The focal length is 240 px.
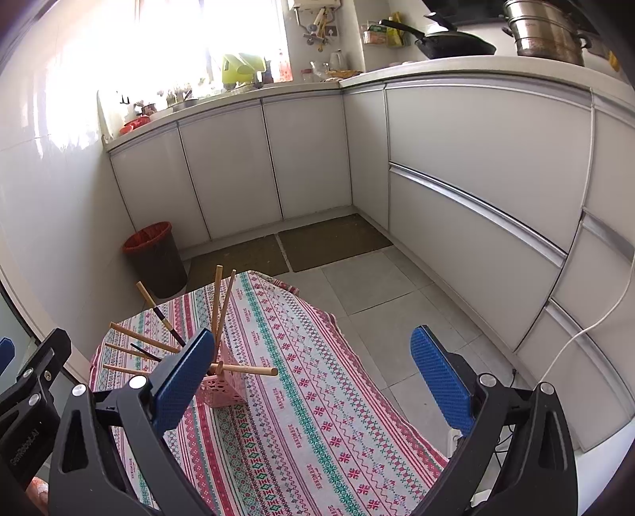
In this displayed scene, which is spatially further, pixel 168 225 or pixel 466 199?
pixel 168 225

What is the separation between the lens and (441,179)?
0.635 m

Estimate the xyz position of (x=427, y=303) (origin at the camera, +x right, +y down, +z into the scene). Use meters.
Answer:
(0.412, 0.149, 0.807)

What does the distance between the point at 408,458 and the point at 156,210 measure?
1.351m

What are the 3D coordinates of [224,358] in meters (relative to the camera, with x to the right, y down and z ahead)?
(-0.128, 0.139, 0.318)

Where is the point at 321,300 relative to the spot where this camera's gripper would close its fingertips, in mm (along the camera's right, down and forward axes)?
(31, 105, 776)

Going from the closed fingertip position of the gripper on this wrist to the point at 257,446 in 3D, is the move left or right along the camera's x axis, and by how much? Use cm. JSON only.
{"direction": "left", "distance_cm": 8.3}

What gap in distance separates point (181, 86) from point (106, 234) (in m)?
1.160

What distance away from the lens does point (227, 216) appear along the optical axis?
1204 millimetres

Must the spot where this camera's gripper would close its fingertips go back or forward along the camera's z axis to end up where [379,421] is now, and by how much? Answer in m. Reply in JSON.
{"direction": "forward", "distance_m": 0.164}

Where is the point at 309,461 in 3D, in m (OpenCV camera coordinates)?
(-0.005, 0.277, 0.256)

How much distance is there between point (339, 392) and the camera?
346mm

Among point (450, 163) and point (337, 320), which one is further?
point (337, 320)

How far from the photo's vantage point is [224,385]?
300 mm

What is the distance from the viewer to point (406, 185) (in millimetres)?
822

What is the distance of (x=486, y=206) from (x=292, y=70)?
5.025ft

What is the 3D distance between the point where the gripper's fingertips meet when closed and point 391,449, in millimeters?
276

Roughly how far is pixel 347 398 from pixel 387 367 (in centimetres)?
35.4

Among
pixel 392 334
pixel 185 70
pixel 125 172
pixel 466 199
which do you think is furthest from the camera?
pixel 185 70

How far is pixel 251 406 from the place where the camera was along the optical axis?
339 mm

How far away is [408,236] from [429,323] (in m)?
0.359

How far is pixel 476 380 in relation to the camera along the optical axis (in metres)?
0.063

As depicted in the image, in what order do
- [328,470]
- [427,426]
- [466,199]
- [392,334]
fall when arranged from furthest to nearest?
[392,334]
[466,199]
[427,426]
[328,470]

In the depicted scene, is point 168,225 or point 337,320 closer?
point 337,320

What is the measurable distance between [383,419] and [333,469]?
4.13 inches

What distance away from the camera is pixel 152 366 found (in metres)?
0.406

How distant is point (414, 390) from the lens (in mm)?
558
